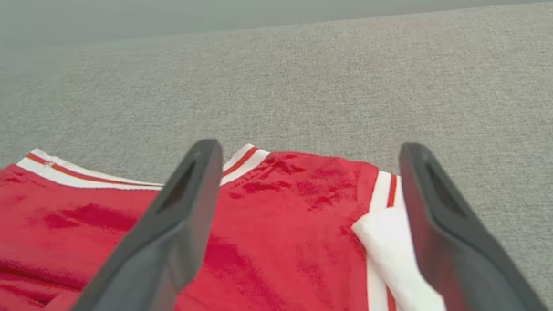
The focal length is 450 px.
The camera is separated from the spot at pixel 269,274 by 0.217 m.
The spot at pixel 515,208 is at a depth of 0.233 m.
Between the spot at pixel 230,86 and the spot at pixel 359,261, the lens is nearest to the spot at pixel 359,261.
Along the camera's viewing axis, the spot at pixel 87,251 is 0.238 m out.
